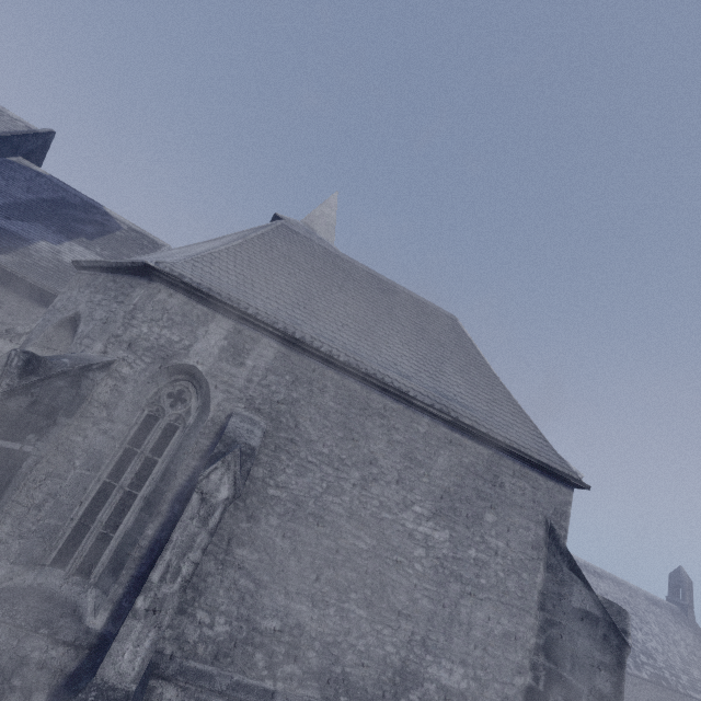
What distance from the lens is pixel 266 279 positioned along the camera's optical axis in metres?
8.25

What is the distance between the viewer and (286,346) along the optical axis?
6953 mm

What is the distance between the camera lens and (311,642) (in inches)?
224

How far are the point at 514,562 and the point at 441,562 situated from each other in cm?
163

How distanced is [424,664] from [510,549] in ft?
8.63

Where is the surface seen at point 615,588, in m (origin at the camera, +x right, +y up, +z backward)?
(24.15, -21.75, -32.00)

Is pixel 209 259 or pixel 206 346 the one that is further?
pixel 209 259

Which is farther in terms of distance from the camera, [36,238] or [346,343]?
[36,238]

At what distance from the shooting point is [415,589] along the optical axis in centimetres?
636

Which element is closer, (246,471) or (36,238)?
(246,471)

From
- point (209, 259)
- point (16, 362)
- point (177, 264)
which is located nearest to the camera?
point (16, 362)

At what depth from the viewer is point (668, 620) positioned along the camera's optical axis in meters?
33.1

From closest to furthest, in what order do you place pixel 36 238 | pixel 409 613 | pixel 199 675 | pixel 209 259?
pixel 199 675 < pixel 409 613 < pixel 209 259 < pixel 36 238

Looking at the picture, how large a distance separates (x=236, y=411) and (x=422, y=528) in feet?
13.6

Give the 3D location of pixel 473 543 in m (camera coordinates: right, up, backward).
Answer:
(2.43, -3.81, -6.91)

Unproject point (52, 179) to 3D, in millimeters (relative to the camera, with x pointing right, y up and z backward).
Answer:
(-11489, 6599, -13492)

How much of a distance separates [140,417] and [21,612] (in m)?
2.86

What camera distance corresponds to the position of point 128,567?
528cm

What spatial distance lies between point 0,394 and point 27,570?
267 centimetres

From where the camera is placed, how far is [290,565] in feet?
19.4

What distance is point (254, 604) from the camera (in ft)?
18.4

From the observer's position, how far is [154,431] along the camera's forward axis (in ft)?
20.1

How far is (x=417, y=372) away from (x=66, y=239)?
1210 cm
